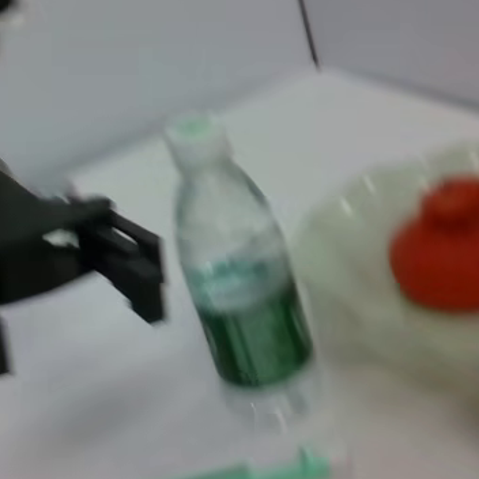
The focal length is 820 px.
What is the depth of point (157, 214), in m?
0.772
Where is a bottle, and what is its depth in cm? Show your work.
Location: (227, 232)
Endpoints: (193, 114), (281, 423)
Apparent span = √((281 − 193)² + (423 − 114)²) = 321 px
Real span ≈ 18.7 cm
Depth = focal length × real span ÷ apparent span = 820 × 18.7 ÷ 321 = 47.8 cm
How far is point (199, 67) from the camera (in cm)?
95.7
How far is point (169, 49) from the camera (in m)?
0.940
